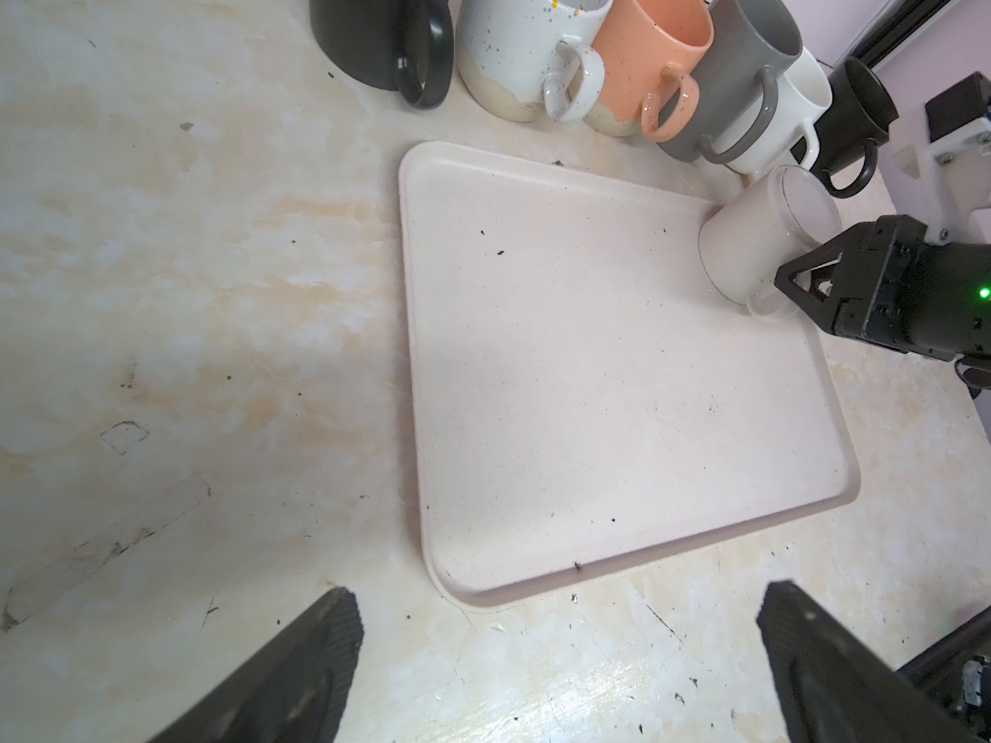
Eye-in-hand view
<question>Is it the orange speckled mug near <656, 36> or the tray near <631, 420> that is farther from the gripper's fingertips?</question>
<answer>orange speckled mug</answer>
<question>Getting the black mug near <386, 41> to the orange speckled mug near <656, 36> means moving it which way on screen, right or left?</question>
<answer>right</answer>
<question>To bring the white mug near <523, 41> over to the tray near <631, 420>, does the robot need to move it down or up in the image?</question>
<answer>down</answer>
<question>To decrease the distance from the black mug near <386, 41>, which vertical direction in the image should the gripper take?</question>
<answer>up</answer>
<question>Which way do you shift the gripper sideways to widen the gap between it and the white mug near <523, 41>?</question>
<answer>right</answer>
